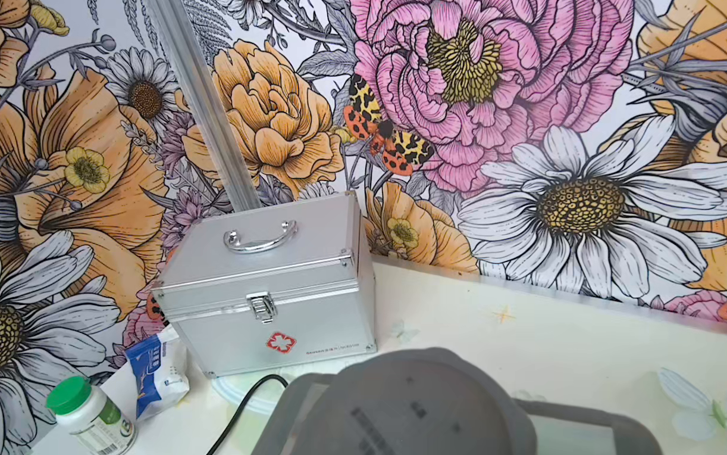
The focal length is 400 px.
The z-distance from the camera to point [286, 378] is 54.5 cm.
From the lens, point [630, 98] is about 42.7 cm away.
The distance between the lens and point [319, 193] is 76.9 cm.
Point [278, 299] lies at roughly 49.7 cm from the camera.
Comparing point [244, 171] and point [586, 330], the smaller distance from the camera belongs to point [586, 330].
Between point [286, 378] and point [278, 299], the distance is 12.1 cm.
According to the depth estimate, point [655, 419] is 39.6 cm from the camera.
